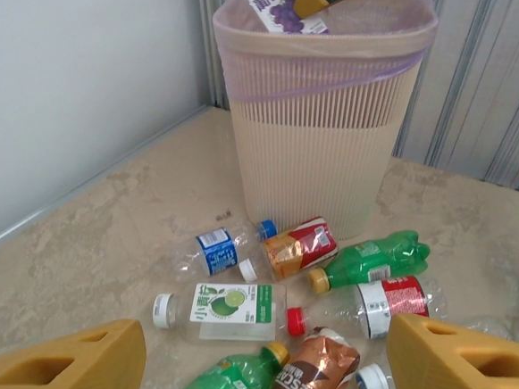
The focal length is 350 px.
<question>Suppose the blue cap located at (x=266, y=227) stays put and the green bottle located at (x=395, y=255) is blown toward it. Would the green bottle located at (x=395, y=255) drift to the right in the photo?</question>
<answer>No</answer>
<question>Starting at the blue cap located at (x=266, y=227) and applying the offset to the green bottle located at (x=395, y=255) twice, on which side of the green bottle located at (x=395, y=255) do you land, right or left?</question>
<answer>Right</answer>
